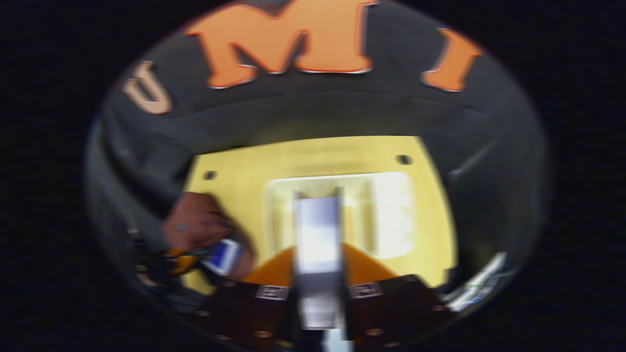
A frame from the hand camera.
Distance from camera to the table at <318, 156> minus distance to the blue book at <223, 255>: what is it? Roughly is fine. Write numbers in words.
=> twenty-two centimetres
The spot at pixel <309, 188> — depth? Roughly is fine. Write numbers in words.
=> forty centimetres
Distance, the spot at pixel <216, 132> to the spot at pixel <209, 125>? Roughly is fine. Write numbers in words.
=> five centimetres
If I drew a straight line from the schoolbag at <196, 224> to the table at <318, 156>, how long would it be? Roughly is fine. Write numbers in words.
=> fifty-six centimetres
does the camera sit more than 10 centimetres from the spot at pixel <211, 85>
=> yes
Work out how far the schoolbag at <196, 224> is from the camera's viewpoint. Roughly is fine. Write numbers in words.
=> forty-two centimetres
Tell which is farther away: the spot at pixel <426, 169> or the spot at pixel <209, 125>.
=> the spot at pixel <426, 169>
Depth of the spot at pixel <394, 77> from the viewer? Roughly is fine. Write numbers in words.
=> twenty-six centimetres
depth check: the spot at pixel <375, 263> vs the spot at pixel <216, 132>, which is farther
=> the spot at pixel <216, 132>
